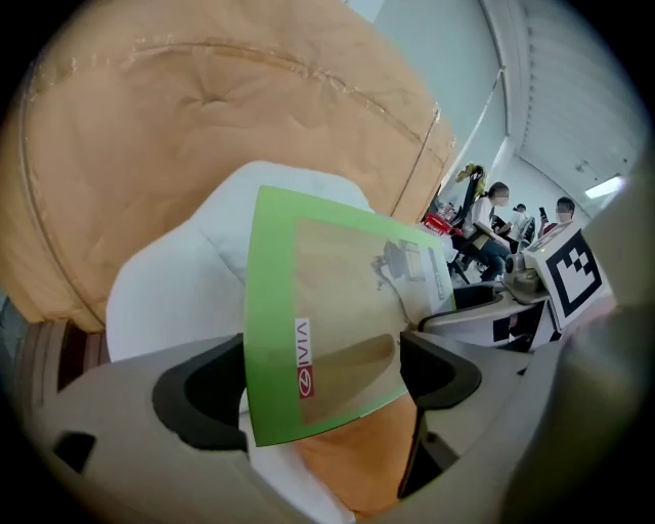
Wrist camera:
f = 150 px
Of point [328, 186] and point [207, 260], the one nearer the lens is point [207, 260].
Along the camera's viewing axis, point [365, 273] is 115 millimetres out.
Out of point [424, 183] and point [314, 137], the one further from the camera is point [424, 183].
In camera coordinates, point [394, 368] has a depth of 106 millimetres.
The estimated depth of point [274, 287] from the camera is 90 millimetres.
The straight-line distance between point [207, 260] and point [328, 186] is 278 millimetres.
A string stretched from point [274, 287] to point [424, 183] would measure 892 millimetres.
